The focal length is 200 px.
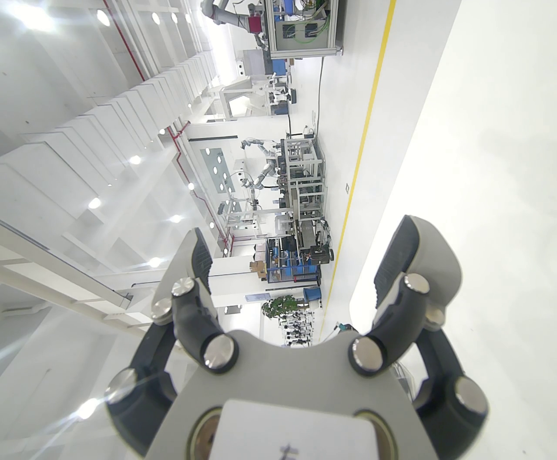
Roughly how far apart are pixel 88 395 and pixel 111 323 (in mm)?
1588

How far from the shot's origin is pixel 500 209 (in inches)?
8.07

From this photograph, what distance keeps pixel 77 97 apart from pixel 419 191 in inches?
219.89

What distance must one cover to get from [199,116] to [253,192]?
3.602 metres

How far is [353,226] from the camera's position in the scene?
2746mm

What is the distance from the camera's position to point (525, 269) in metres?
0.187

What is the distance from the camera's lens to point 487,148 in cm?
21.3

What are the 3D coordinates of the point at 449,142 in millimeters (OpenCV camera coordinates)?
(207, -97, 260)

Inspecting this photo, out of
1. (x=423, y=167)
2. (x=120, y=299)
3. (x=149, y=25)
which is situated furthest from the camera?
(x=120, y=299)

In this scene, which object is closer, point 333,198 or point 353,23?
point 353,23

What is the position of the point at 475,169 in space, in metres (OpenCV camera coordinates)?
(0.211, -0.053, 0.228)

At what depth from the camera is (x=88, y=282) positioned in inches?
175.31

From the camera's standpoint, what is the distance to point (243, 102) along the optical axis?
611.2 centimetres

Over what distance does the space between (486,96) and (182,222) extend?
7265 mm

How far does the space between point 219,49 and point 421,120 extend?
24.742 ft

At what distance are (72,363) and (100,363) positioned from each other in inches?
24.47

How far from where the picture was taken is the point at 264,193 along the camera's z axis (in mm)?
5350

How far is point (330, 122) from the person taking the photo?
341.3 cm

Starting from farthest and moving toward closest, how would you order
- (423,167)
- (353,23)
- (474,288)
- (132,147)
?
(132,147), (353,23), (423,167), (474,288)

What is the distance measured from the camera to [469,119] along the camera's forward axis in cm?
22.9

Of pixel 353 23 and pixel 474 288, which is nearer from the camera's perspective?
pixel 474 288

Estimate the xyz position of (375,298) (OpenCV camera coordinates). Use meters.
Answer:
(0.229, 0.237, 0.551)

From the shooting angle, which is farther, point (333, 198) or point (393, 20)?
point (333, 198)
